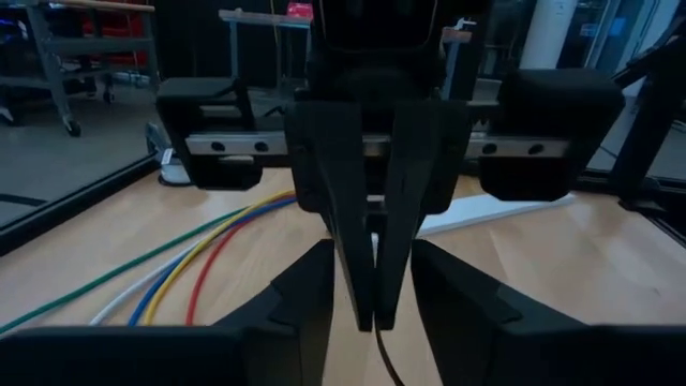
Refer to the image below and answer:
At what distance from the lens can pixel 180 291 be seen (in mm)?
296

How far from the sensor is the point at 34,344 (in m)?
0.035

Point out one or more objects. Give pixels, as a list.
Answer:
- cables (208, 263)

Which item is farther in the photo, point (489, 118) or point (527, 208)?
point (527, 208)

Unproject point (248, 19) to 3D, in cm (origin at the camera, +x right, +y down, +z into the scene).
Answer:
(-64.5, -117.1, 229.0)

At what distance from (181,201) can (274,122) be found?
1.053 feet

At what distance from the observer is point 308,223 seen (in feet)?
1.352

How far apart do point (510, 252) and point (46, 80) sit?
136.54 inches

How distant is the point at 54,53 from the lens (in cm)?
252.5

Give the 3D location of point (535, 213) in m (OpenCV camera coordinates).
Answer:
(0.268, 0.025, 0.488)

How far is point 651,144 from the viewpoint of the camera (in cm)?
51.0

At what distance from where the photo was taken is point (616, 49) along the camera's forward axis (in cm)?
426.7

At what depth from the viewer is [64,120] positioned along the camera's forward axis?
104.78 inches

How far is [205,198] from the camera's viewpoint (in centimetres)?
44.6

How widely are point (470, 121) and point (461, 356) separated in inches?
3.81

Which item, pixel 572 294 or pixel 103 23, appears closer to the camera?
pixel 572 294

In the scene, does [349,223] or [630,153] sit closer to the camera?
[349,223]

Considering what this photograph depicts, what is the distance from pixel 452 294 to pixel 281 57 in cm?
351.6
